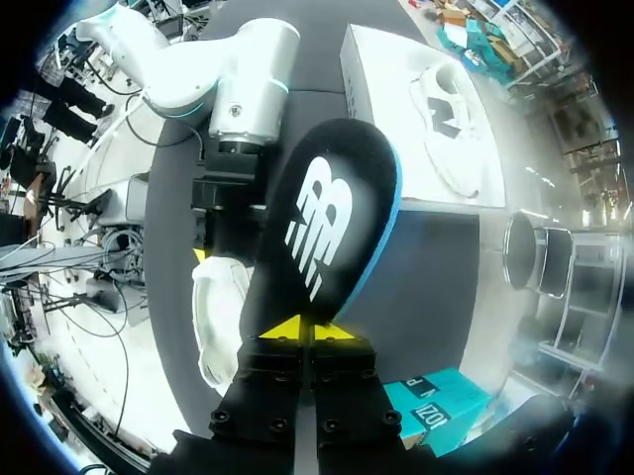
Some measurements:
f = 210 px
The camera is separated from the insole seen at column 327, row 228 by 10.5 centimetres.
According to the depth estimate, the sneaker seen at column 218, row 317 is 24.6 centimetres from the camera.
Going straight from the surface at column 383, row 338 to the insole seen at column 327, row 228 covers 33.2 centimetres.
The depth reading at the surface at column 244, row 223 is 32.5 centimetres.
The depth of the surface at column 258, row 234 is 32.7 centimetres.
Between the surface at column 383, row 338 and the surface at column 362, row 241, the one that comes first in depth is the surface at column 362, row 241.
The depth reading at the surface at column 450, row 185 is 33.0 centimetres.
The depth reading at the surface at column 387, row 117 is 33.9 centimetres.
